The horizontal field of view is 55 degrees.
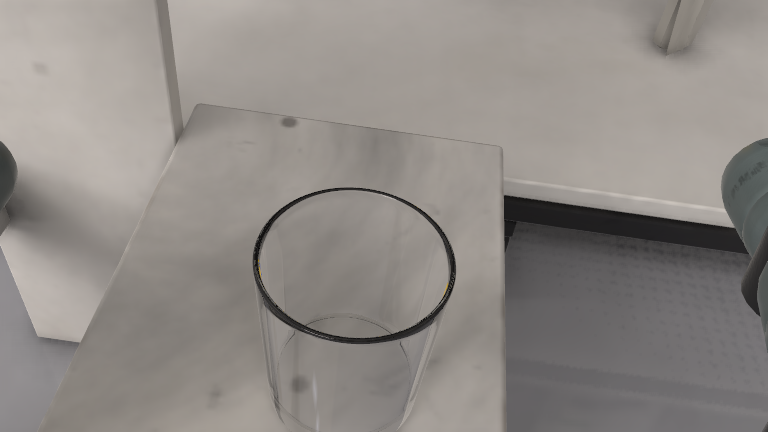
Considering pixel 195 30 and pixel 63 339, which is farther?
pixel 195 30

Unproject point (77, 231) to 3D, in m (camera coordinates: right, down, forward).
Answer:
(-0.224, 0.011, 0.536)

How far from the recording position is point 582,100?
2.335 ft

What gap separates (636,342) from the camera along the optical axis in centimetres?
70.0

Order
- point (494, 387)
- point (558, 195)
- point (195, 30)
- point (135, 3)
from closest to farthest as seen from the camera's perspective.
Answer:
point (494, 387) → point (135, 3) → point (558, 195) → point (195, 30)

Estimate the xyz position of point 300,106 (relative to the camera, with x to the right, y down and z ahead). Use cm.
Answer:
(-7.5, -9.9, 66.3)

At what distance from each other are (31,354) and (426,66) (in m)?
0.447

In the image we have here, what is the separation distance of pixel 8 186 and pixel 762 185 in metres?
0.127

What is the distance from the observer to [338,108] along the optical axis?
0.666 m

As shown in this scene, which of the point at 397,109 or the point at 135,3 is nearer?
the point at 135,3

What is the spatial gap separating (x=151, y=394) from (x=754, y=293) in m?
0.288

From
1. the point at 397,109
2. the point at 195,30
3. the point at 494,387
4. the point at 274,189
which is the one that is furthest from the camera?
the point at 195,30

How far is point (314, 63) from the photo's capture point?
71.3 centimetres

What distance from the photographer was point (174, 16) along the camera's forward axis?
748mm

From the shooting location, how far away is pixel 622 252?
30.81 inches

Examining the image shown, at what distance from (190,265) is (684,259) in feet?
1.893

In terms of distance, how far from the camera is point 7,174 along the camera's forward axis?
0.127m

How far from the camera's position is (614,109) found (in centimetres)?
70.6

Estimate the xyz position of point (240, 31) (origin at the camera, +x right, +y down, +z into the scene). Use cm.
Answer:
(-14.5, -18.6, 74.0)

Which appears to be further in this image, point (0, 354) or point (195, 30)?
point (195, 30)

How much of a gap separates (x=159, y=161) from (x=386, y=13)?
39.3 centimetres

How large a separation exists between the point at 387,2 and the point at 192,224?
474mm

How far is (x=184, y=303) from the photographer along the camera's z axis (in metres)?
0.376
